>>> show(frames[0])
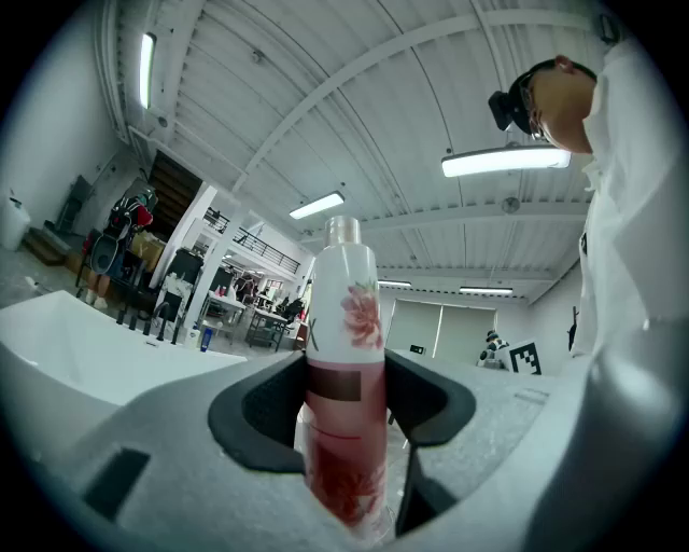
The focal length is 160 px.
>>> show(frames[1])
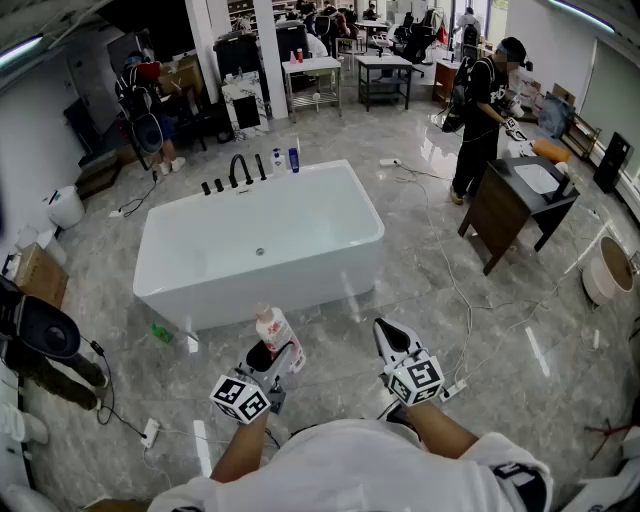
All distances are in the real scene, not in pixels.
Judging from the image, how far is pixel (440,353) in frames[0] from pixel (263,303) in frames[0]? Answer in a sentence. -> Pixel (440,353) in frames[0] and pixel (263,303) in frames[0] sit about 6.25 meters from each other.
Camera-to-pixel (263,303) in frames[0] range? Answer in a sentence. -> The distance from the camera to pixel (263,303) in frames[0] comes out to 5.27 meters.
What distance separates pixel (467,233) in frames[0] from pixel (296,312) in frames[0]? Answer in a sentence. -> As the crow flies, pixel (467,233) in frames[0] to pixel (296,312) in frames[0] is 4.52 meters.
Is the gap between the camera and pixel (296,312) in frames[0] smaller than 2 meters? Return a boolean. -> False
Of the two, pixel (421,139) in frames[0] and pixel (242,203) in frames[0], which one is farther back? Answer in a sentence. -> For pixel (421,139) in frames[0] versus pixel (242,203) in frames[0], the deeper object is pixel (242,203) in frames[0].
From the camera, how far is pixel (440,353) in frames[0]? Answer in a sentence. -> Pixel (440,353) in frames[0] is at a depth of 4.61 meters.
